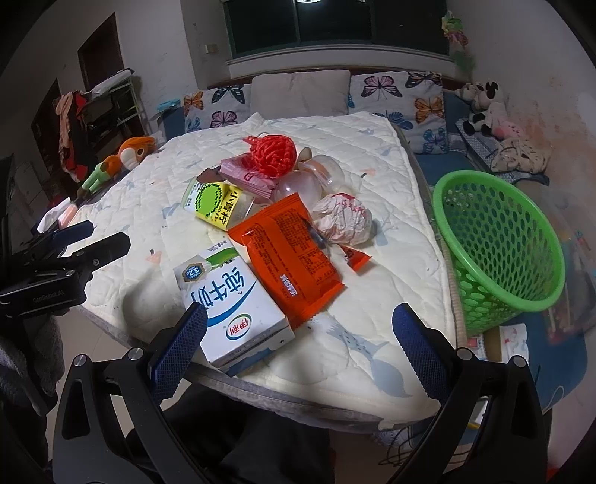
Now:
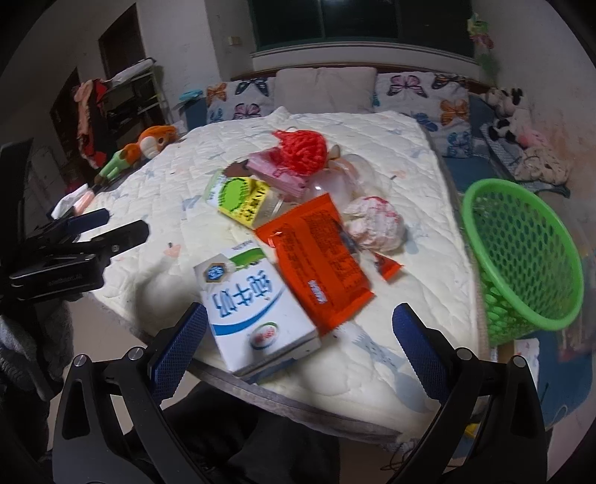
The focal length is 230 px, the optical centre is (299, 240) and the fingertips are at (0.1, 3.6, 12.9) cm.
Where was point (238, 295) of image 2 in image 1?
[214, 291]
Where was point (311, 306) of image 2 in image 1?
[283, 299]
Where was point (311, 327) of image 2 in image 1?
[282, 316]
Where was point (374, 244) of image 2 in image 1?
[342, 238]
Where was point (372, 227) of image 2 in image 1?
[339, 222]
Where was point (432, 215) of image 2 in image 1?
[402, 209]
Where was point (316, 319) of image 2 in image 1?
[289, 311]
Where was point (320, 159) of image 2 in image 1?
[288, 161]
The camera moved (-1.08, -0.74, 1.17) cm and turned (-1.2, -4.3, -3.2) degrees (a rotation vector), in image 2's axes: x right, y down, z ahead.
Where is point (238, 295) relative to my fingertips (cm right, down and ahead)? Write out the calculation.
In image 1: (214, 291)
Lens distortion: small
With the camera's turn undone = (214, 291) rotated by (1.2, 4.3, 3.2) degrees = (231, 281)
Shift in y = 281 - 295 = -14 px
Pixels from centre = 281 - 240 = 41 px
Depth = (focal length * move down - pixels from centre * move ahead) / shift = (230 * (-0.74) - 41 * 1.17) / (-14) = (-170.2 - 47.97) / (-14) = -218.17 / (-14) = 15.6 cm
Right of the camera ~ -4.3 cm
Down from the camera ~ 3.9 cm
Offset = (right, down, depth) - fingertips = (-4.3, 3.9, 15.6) - (0.1, 3.6, 12.9) = (-4.4, 0.3, 2.7) cm
If I closed now, would that point be between the fingertips? no
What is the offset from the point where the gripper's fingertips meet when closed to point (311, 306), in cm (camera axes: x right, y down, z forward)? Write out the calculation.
In image 1: (283, 299)
Lens distortion: small
With the camera's turn undone = (283, 299) rotated by (1.2, 4.3, 3.2) degrees = (297, 293)
Shift in x = 297 - 311 = -14 px
Pixels from centre = 297 - 299 = -2 px
Depth = (focal length * move right - pixels from centre * move ahead) / shift = (230 * (-1.08) - (-2) * 1.17) / (-14) = (-248.4 - (-2.34)) / (-14) = -246.06 / (-14) = 17.6 cm
Right of the camera ~ 0.9 cm
Down from the camera ~ 5.2 cm
Offset = (right, down, depth) - fingertips = (0.9, 5.2, 17.6) - (0.1, 3.6, 12.9) = (0.8, 1.6, 4.7) cm
If I closed now, would that point be between the fingertips? no
